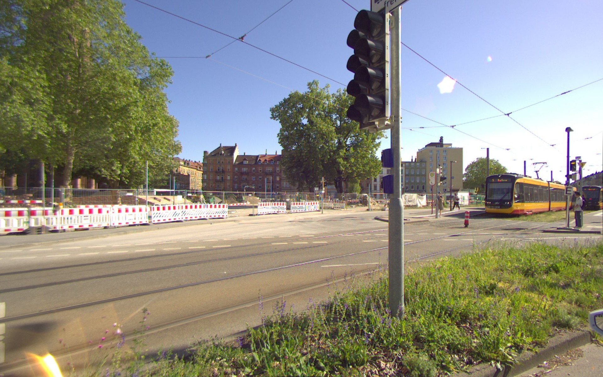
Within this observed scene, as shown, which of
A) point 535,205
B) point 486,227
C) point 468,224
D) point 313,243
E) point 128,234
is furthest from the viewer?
point 535,205

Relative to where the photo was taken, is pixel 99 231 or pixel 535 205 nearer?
pixel 99 231

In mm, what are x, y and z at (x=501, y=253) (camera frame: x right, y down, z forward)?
(3789, 1157, 5940)

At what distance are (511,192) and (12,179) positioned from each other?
9123 centimetres

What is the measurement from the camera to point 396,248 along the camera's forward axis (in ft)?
28.2

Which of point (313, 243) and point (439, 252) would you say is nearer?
point (439, 252)

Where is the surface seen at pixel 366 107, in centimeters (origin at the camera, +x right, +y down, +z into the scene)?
(65, -82, 321)

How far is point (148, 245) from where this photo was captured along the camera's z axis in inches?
365

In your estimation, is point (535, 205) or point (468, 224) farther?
point (535, 205)

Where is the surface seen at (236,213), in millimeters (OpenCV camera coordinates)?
(-5608, 1822, 25708)

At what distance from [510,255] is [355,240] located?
440cm

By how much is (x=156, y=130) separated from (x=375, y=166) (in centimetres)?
3612

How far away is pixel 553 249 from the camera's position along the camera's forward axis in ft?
20.7

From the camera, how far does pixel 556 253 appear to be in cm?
624

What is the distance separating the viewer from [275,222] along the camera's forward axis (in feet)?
56.6

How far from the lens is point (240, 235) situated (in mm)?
11453

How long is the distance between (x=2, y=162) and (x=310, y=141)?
177 feet

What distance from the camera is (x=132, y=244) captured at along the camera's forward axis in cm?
948

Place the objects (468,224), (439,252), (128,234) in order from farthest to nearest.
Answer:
1. (468,224)
2. (128,234)
3. (439,252)

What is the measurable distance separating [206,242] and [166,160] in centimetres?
3969

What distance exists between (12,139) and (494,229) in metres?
35.4

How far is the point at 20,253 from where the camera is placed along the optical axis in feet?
26.3

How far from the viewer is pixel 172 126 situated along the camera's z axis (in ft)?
129
